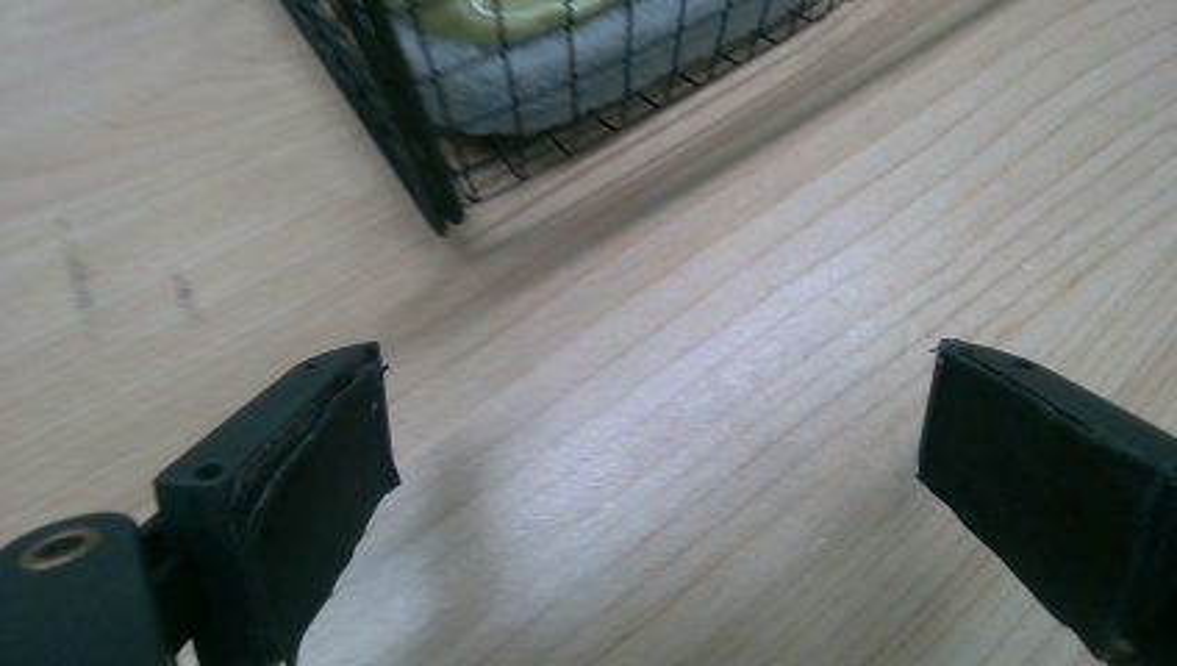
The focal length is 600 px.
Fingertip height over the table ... 16 mm
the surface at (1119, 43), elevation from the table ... 0 mm
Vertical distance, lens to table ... 123 mm
